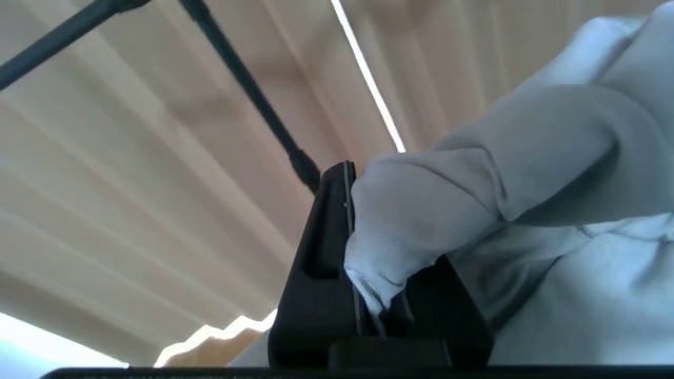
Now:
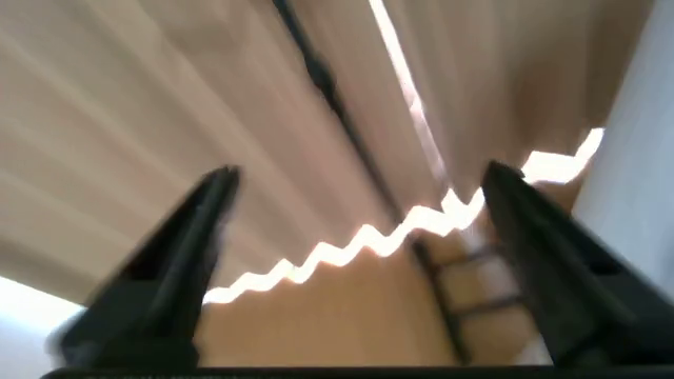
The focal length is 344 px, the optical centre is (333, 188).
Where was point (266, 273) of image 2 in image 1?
[262, 320]
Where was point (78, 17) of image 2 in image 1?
[90, 92]
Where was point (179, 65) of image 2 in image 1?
[181, 133]
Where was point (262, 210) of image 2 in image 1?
[259, 261]
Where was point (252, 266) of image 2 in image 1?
[248, 313]
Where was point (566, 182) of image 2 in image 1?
hidden
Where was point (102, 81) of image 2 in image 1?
[109, 146]
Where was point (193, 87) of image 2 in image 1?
[193, 152]
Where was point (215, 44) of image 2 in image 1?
[215, 116]
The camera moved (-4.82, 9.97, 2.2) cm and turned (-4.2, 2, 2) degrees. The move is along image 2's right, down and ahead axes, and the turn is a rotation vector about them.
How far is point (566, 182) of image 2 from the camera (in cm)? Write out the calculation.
In image 1: hidden, so can't triangulate
Estimated depth ≈ 111.3 cm
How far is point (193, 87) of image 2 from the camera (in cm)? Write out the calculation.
In image 1: (193, 152)
Lens distortion: small
Corrected for the turn = (193, 152) rotated by (4.2, -2, -2) degrees = (176, 131)
Disparity in y = 131 - 87 = 44 px
Pixels from centre = 131 - 188 = -57 px
Depth = (focal length × move down - pixels from centre × move ahead) / disparity = (344 × 9.97 - (-57) × 2.2) / 44 = (3429.68 - (-125.4)) / 44 = 3555.08 / 44 = 80.8 cm
